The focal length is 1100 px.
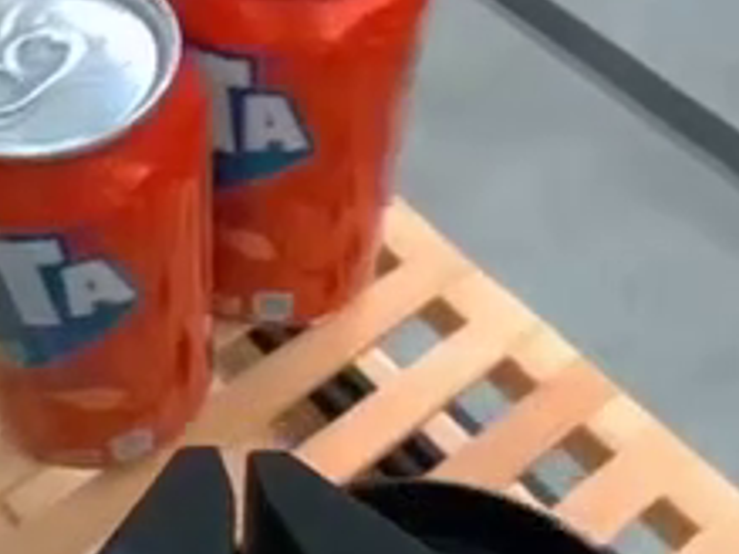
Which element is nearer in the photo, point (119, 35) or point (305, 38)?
point (119, 35)

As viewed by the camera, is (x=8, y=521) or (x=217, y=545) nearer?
(x=217, y=545)

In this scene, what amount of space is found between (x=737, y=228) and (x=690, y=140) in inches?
6.77

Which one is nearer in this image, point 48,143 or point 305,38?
point 48,143

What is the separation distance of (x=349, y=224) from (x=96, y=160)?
100mm

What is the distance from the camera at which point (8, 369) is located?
0.242 meters

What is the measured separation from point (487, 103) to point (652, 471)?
1563 mm

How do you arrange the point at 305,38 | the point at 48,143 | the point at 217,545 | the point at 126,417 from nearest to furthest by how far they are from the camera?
the point at 217,545 → the point at 48,143 → the point at 305,38 → the point at 126,417

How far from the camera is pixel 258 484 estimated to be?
3.72 inches

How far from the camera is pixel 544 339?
326 millimetres

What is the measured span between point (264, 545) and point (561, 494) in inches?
9.07

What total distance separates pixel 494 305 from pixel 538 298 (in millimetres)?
1299

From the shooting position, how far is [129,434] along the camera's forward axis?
10.52 inches

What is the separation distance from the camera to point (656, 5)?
6.546 ft

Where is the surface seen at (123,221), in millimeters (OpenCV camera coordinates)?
(-47, -11, 205)

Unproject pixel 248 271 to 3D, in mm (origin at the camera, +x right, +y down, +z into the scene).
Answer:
(-33, -1, 288)

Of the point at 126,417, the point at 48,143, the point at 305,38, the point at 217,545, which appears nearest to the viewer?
the point at 217,545

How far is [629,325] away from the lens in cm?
160.4

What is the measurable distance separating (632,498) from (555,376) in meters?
0.039

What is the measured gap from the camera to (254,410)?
0.300m

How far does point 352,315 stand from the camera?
0.322 metres

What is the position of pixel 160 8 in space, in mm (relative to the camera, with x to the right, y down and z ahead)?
(-41, -53, 213)

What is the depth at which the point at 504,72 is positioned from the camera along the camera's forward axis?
6.154ft
